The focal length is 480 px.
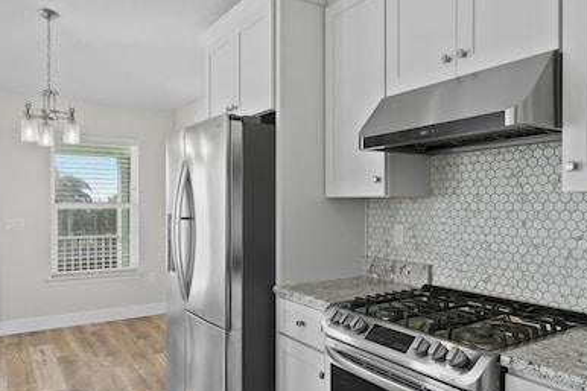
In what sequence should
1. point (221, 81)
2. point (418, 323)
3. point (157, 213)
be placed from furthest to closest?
1. point (157, 213)
2. point (221, 81)
3. point (418, 323)

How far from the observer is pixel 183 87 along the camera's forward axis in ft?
15.6

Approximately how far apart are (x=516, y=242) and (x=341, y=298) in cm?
79

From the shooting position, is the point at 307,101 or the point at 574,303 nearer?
the point at 574,303

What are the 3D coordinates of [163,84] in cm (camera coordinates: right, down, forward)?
(-126, -107, 463)

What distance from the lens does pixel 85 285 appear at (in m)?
5.35

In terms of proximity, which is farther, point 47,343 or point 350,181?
point 47,343

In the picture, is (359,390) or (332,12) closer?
(359,390)

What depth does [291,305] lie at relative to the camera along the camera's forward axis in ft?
7.77

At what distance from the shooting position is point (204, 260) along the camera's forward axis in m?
2.60

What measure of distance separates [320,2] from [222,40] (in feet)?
2.46

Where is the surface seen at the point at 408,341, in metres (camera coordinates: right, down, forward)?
(0.39, 0.49, 1.61)

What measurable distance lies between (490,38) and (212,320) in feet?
6.13

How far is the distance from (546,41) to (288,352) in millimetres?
1759

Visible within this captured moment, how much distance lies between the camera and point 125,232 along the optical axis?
18.5ft

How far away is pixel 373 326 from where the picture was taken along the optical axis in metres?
1.77

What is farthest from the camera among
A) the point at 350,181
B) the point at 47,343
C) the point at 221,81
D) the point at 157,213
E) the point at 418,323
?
the point at 157,213

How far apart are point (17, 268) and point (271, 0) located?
4.11 metres

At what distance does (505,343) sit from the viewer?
4.73 feet

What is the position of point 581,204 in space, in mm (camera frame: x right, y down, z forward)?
(1091, 35, 1811)

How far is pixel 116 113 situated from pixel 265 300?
3.92 m

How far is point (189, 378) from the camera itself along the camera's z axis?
2.80 metres

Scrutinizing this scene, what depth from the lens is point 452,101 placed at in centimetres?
180
